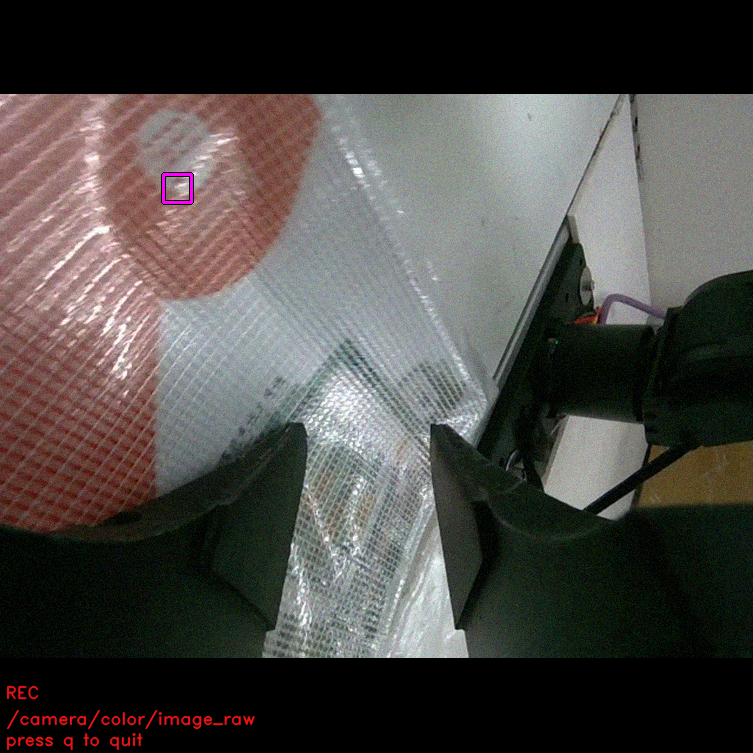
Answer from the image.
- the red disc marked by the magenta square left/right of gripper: Left
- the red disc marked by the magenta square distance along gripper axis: 0.9 in
